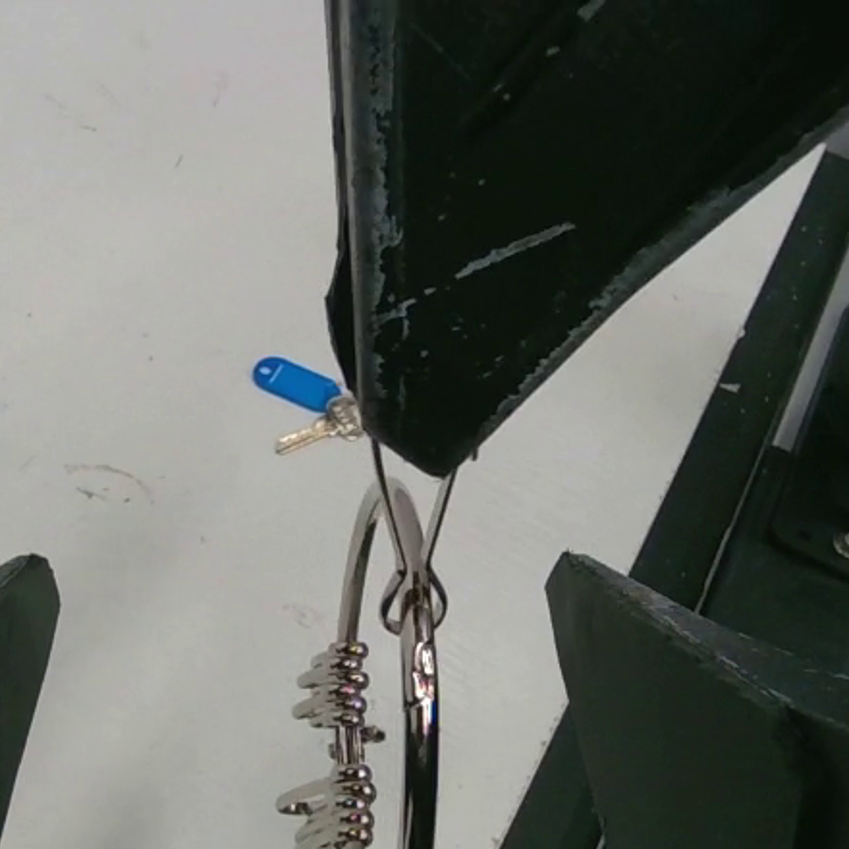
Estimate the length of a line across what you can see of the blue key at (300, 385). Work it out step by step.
Real span ≈ 4.3 cm
Edge pixels: (255, 366), (329, 398)
Span in pixels = sqrt((329 - 255)^2 + (398 - 366)^2) = 81 px
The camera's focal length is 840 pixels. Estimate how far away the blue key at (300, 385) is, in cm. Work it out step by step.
Distance = focal length * real span / span in pixels = 840 * 4.3 / 81 = 44.6 cm
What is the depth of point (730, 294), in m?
0.490
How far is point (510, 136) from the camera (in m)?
0.076
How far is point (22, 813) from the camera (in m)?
0.316
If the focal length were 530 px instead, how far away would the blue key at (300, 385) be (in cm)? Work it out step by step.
Distance = focal length * real span / span in pixels = 530 * 4.3 / 81 = 28.1 cm
